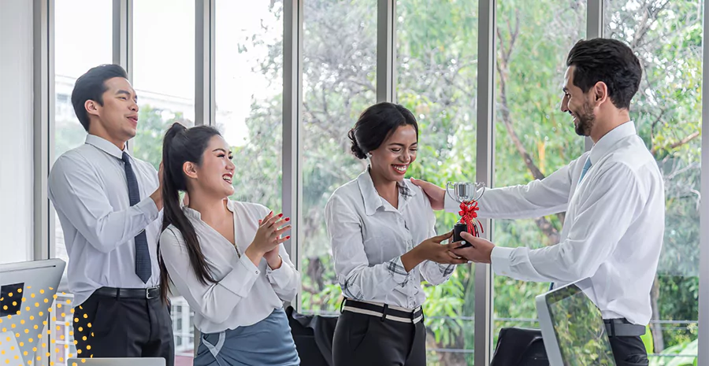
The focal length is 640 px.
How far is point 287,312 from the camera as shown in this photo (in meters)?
3.69

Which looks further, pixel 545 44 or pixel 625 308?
pixel 545 44

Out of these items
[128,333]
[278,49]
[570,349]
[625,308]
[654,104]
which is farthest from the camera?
[278,49]

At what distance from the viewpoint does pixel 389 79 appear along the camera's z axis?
3660mm

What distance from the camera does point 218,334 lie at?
1989 millimetres

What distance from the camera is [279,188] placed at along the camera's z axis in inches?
156

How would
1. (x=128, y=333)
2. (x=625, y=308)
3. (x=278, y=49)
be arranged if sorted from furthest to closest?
(x=278, y=49), (x=128, y=333), (x=625, y=308)

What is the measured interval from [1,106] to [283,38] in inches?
74.9

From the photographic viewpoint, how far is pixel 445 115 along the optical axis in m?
3.58

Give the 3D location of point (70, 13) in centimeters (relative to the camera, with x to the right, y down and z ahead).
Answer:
(-196, -117, 441)

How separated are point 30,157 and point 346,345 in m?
3.08

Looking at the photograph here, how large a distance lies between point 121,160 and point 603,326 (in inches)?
81.9

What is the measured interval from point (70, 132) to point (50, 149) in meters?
0.18

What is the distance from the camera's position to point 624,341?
202 cm

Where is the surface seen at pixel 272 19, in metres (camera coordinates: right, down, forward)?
(-0.51, -1.02, 4.00)

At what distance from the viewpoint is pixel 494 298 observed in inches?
138

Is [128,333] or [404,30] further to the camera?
[404,30]

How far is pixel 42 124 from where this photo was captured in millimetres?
4348

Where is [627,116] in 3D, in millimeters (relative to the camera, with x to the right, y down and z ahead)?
(932, -226, 2184)

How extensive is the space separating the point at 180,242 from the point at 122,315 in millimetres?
748

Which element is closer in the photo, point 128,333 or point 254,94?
point 128,333

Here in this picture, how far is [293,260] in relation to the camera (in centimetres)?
388

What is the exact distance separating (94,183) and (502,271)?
5.40 ft
